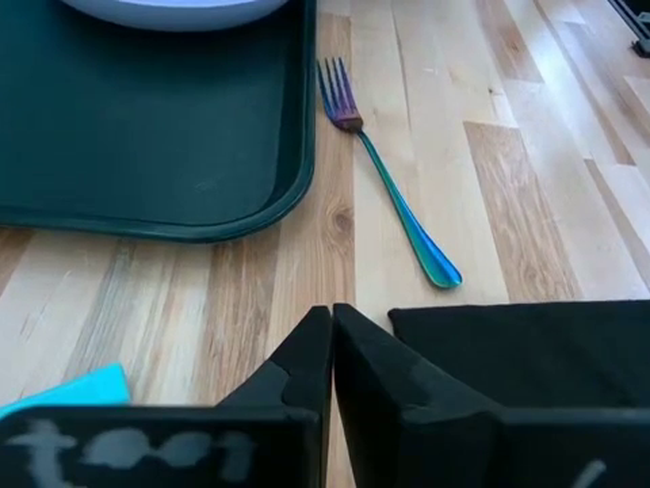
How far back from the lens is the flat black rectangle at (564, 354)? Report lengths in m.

Looks like 0.229 metres.

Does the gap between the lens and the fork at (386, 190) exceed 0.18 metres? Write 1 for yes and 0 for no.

1

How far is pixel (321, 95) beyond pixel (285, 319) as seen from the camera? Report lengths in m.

Roughly 0.118 metres.

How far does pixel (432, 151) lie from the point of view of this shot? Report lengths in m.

Somewhere near 0.317 metres.

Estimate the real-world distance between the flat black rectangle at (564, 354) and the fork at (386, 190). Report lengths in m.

Straight line: 0.135 metres.

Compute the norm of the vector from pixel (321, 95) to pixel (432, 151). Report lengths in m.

Somewhere around 0.094 metres.

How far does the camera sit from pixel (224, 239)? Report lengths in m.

The camera is 0.217 metres from pixel (224, 239).

